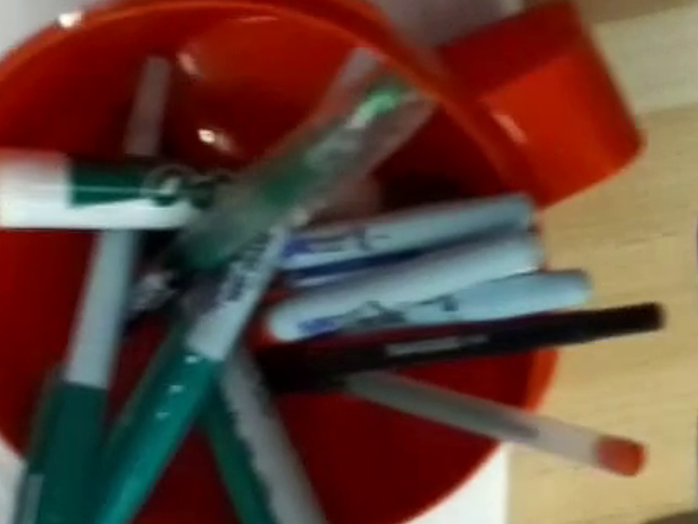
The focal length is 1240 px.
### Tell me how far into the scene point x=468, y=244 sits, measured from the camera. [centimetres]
27.5

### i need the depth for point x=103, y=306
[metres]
0.309

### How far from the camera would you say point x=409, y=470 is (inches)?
12.4

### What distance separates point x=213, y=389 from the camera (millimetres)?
315

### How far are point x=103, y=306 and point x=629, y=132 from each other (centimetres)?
13.1

